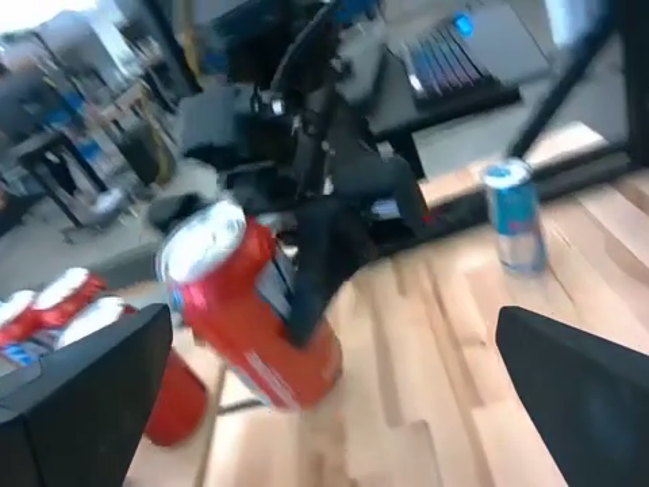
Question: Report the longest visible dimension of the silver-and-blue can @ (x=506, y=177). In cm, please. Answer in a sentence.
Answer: Judging from the image, the silver-and-blue can @ (x=506, y=177) is about 13.9 cm long.

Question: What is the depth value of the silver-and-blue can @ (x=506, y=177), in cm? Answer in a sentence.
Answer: The z-distance from the camera to the silver-and-blue can @ (x=506, y=177) is 47.5 cm.

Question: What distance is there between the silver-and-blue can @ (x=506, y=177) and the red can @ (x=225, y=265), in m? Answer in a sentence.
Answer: The distance of the silver-and-blue can @ (x=506, y=177) from the red can @ (x=225, y=265) is about 0.381 m.

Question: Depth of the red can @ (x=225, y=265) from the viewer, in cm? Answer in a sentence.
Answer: Measured from the camera, the red can @ (x=225, y=265) is 21.3 cm away.

